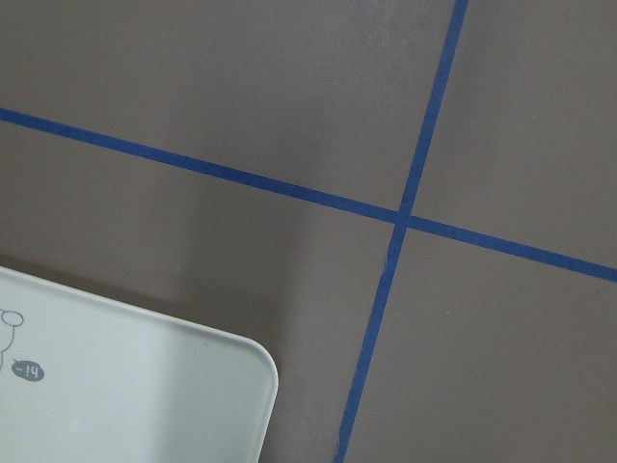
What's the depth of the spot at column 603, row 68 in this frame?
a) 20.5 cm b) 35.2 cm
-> b
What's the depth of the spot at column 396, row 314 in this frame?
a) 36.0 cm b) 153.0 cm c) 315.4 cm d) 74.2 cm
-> a
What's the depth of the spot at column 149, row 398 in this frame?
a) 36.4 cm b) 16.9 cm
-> a
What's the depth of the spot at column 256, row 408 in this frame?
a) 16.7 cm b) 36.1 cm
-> b
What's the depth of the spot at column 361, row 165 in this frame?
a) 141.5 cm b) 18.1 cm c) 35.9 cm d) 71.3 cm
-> c
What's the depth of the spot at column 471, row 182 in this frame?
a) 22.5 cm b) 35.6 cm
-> b
